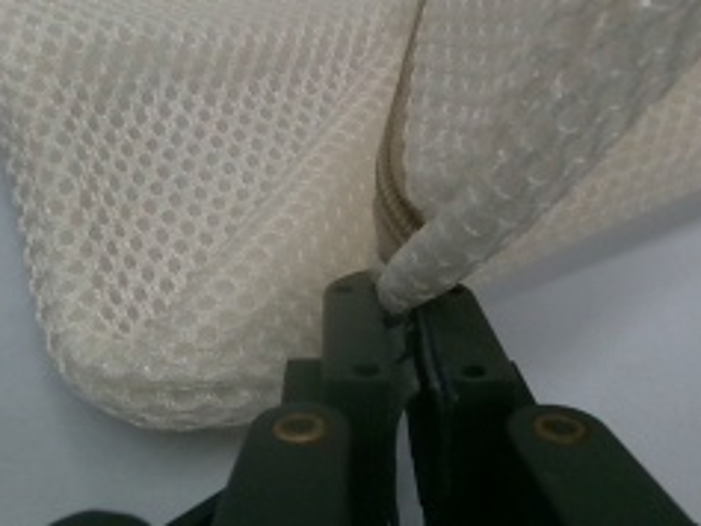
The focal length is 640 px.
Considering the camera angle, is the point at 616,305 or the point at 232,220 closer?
the point at 232,220

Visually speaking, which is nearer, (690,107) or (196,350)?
(196,350)

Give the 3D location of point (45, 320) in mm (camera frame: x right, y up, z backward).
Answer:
(-47, -9, -97)

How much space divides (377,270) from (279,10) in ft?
0.23

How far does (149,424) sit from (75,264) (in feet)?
0.09

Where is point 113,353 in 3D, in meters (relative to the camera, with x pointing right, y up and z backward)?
(-0.035, -0.013, -0.092)

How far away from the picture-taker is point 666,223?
0.536ft

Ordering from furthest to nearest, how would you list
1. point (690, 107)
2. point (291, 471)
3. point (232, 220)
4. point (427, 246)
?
point (690, 107)
point (232, 220)
point (427, 246)
point (291, 471)

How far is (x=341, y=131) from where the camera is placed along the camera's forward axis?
0.12 m

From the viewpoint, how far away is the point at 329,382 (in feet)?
0.25

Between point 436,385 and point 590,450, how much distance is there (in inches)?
0.76

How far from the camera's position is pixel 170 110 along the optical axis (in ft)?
0.39

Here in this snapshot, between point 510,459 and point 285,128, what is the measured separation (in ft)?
0.27

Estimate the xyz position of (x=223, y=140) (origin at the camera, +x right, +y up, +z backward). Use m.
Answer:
(-0.024, 0.023, -0.122)

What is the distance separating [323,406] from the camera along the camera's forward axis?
0.07m

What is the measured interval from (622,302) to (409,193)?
67 millimetres

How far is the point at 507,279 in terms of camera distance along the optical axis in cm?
13.7

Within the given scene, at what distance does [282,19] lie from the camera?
143mm

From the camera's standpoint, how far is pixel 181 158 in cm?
11.6

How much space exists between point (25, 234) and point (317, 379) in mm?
57

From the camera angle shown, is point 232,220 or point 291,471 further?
point 232,220

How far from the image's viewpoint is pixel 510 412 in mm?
74

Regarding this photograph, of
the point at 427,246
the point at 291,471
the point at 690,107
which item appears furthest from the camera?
the point at 690,107
